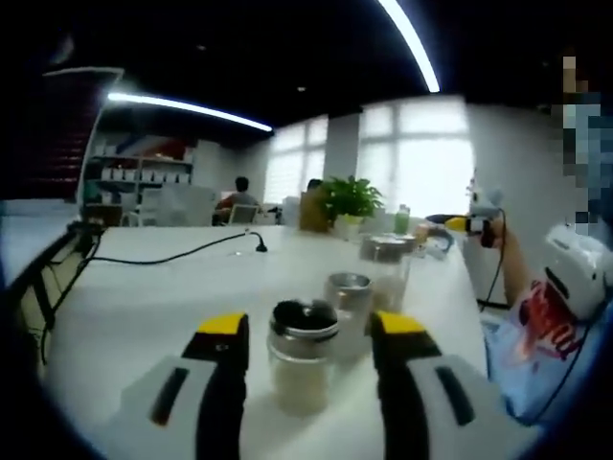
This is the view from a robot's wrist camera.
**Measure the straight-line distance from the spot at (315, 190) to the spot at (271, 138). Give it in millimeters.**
3842 millimeters.

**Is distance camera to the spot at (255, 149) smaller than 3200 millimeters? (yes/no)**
No.

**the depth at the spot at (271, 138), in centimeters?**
444.6 centimeters.

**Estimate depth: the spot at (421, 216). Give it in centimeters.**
234.0 centimeters.

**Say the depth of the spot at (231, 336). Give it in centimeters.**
7.7 centimeters.

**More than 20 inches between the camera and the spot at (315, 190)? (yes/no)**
Yes.

